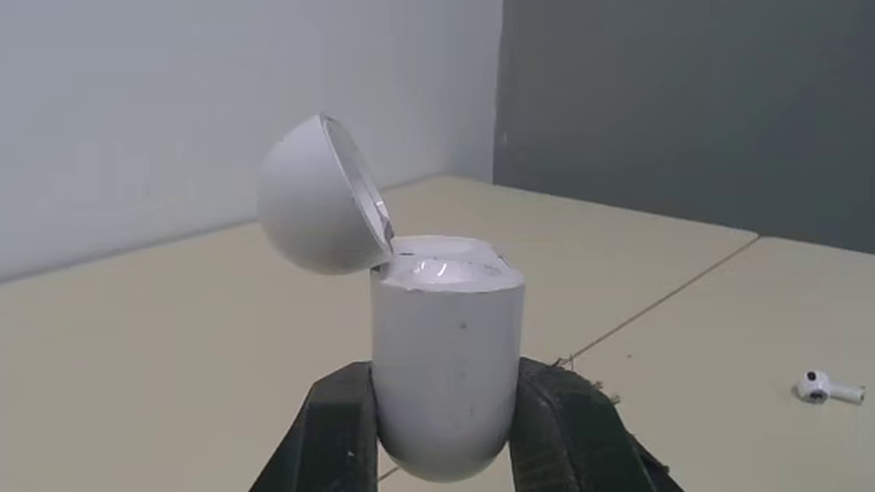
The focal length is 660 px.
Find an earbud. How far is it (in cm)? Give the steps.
Pixel: (814, 387)
Endpoints: (795, 387), (862, 387)
Span in the image = 862 - 795 = 67 px
Physical span ~ 3.7 cm
Distance from the camera = focal length * physical span / span in the image = 660 * 3.7 / 67 = 36.4 cm
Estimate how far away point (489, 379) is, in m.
0.082
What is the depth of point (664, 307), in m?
0.461
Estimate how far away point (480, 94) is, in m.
0.887
